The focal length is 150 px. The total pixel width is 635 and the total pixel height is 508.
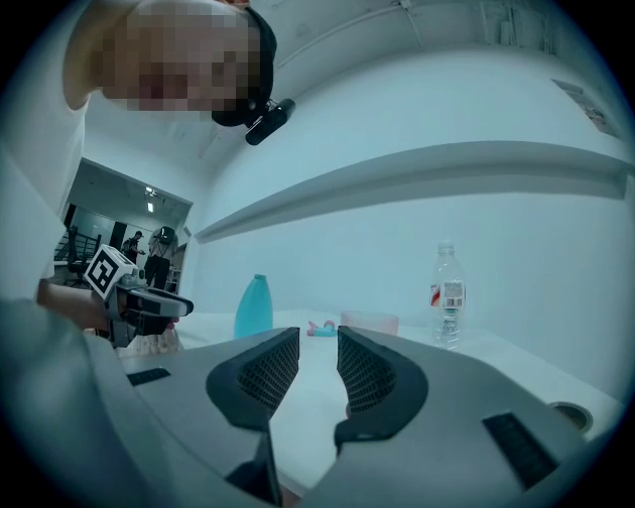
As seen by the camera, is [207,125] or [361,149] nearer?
[361,149]

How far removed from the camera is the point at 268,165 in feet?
4.167

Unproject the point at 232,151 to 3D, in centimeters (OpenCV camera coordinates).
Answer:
(-166.8, -200.9, 243.5)

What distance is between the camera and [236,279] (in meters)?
1.407

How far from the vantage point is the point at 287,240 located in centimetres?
109.7

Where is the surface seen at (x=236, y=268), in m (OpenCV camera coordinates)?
(-0.829, 0.152, 1.455)

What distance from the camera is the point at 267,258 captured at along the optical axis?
1.188 metres

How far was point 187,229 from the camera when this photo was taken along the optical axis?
252.6 cm

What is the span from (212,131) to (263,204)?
2.587 meters

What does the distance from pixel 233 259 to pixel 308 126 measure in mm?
1502

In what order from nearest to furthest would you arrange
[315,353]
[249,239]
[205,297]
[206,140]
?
1. [315,353]
2. [249,239]
3. [205,297]
4. [206,140]

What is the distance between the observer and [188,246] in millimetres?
2512

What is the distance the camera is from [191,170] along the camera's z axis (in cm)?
246.4

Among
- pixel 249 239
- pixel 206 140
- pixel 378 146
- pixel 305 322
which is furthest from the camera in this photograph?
pixel 206 140

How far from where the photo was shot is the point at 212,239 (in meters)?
2.150

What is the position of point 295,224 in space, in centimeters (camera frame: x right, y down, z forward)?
(-15.7, -21.6, 109.1)

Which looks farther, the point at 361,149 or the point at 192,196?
the point at 192,196

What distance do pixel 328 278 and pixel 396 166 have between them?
69.9cm

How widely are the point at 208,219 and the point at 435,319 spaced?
272.6 centimetres

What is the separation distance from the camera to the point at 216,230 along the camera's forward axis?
6.772 ft

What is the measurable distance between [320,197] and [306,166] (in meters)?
0.222

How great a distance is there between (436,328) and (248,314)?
0.364 m
